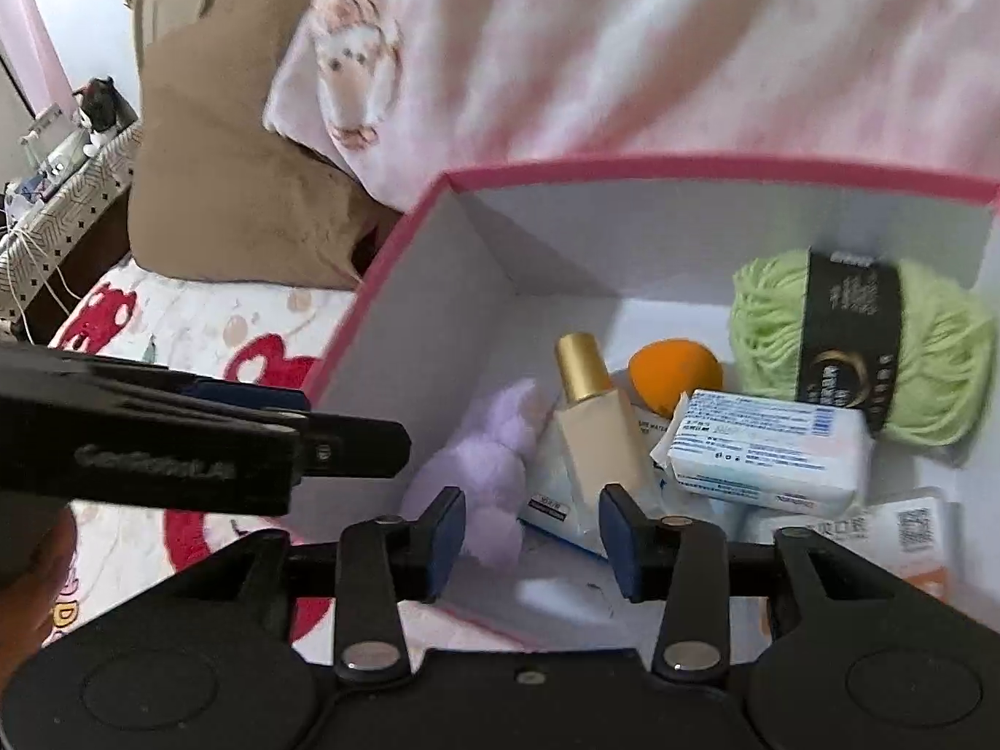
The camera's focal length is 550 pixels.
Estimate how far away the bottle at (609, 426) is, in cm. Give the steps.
True size ≈ 3.1 cm
Endpoints: (562, 438), (635, 420)
Size in pixels = √((635 − 562)² + (438 − 420)²) = 75 px
Distance from the camera = focal length × true size / size in pixels = 550 × 3.1 / 75 = 22.7 cm
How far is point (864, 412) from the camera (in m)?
0.18
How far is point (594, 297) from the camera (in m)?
0.30
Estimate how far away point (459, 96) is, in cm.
26.3
